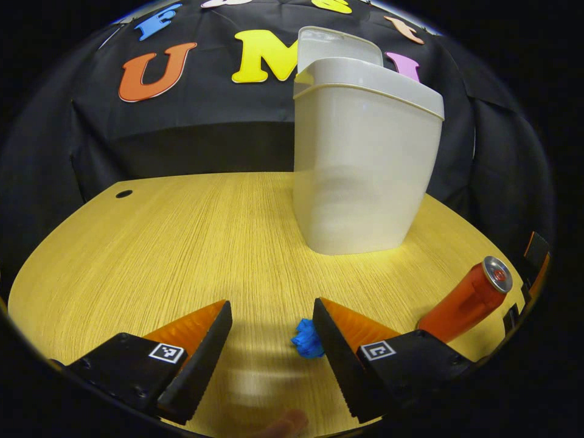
Judging by eye, the spot at pixel (373, 263) is 23.4 cm from the camera.
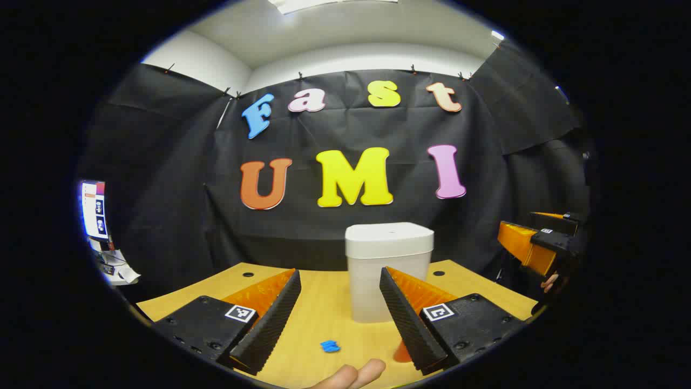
Judging by eye, the wooden desk @ (324, 308) is 40.1 cm from the camera.
